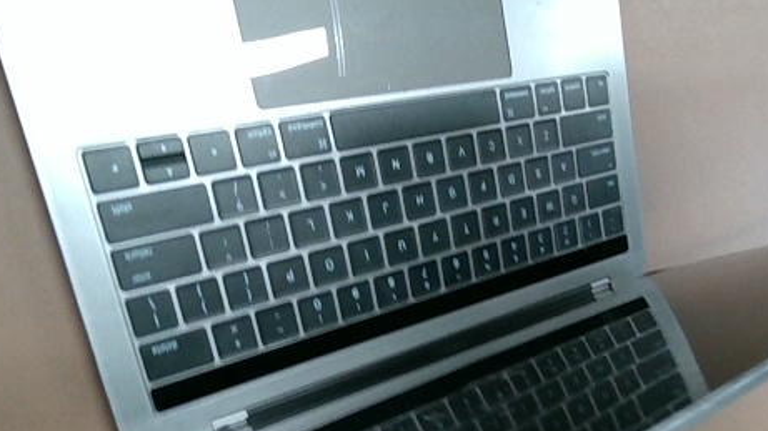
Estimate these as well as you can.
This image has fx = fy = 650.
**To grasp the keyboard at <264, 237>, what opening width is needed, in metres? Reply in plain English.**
It's about 0.102 m across.

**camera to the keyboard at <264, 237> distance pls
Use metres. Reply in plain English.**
About 0.271 m from the camera.

